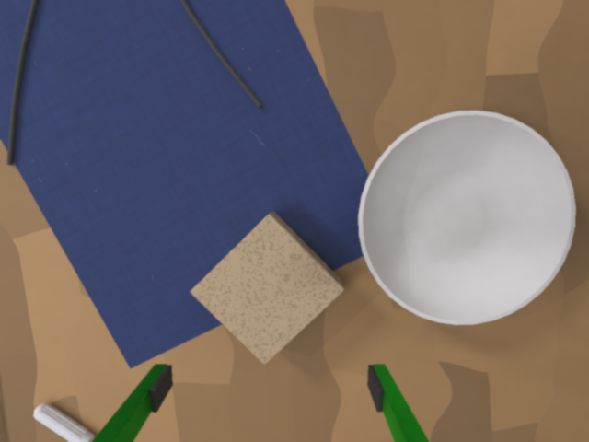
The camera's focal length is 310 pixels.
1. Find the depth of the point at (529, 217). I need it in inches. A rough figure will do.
The point at (529, 217) is at a depth of 10 inches.
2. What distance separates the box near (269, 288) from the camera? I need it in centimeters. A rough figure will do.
The depth of the box near (269, 288) is 23 centimeters.
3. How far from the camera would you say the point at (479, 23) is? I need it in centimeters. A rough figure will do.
The camera is separated from the point at (479, 23) by 24 centimeters.
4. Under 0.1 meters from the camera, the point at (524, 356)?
no
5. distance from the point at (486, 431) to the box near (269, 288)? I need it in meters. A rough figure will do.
The 3D distance between the point at (486, 431) and the box near (269, 288) comes to 0.24 meters.
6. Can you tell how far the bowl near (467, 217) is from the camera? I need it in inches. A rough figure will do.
The depth of the bowl near (467, 217) is 10 inches.
